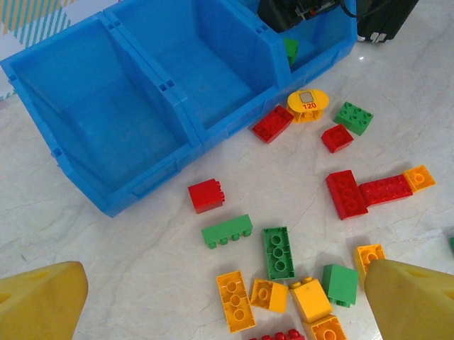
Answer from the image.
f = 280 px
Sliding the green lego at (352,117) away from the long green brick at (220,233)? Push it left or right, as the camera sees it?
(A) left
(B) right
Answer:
(B) right
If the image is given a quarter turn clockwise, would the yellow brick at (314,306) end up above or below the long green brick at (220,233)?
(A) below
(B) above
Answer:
(A) below
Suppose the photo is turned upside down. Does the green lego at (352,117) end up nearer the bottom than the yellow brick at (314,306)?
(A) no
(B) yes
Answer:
(B) yes
